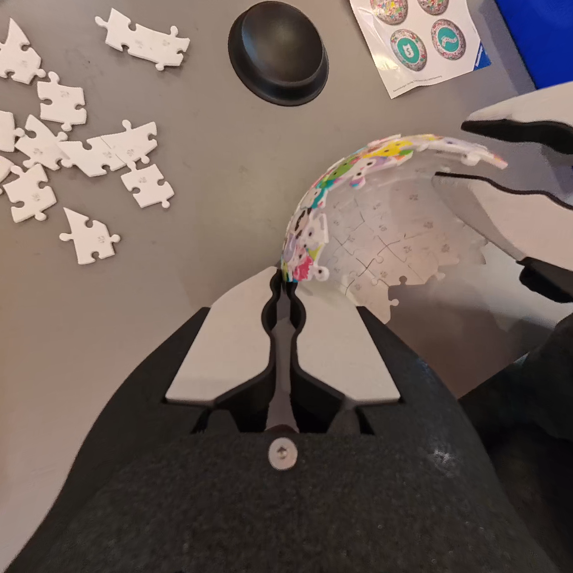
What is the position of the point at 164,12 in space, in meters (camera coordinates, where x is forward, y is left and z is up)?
(0.196, 0.099, 0.223)

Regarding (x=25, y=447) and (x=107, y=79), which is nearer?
(x=25, y=447)

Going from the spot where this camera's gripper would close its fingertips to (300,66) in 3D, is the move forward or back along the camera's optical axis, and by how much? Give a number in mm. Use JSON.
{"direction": "forward", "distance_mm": 64}

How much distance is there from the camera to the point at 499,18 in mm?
281

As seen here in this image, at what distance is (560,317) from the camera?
0.907 feet

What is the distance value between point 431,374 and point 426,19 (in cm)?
37.7

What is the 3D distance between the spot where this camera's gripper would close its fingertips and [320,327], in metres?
0.064

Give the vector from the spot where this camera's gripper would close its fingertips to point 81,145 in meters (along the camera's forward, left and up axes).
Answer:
(0.030, 0.146, 0.092)

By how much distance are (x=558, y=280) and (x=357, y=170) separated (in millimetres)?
94

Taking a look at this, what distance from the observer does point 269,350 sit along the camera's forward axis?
0.252ft

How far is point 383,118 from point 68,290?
310mm

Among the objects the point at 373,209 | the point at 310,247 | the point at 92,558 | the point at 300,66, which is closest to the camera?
the point at 92,558

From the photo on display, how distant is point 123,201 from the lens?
0.181 m

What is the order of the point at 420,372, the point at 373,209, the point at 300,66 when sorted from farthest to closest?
the point at 300,66 > the point at 373,209 > the point at 420,372

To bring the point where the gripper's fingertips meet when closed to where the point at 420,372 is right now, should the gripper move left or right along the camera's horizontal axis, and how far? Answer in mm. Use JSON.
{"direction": "right", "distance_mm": 40}

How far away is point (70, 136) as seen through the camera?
17.6 centimetres

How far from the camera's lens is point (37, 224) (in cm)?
16.8

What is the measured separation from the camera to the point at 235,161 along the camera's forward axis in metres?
0.203

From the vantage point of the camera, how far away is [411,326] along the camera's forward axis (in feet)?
0.762

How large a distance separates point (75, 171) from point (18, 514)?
23.4 centimetres

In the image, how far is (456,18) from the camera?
266 mm

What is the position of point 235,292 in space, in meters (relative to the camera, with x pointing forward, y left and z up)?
(0.104, 0.022, -0.003)

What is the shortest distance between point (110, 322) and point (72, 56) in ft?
0.654

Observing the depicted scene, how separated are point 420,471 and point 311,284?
7.3 centimetres

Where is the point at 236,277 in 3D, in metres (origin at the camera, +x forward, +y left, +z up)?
(0.198, 0.041, 0.008)

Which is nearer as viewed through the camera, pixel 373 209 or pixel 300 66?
pixel 373 209

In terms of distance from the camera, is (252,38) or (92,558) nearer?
(92,558)
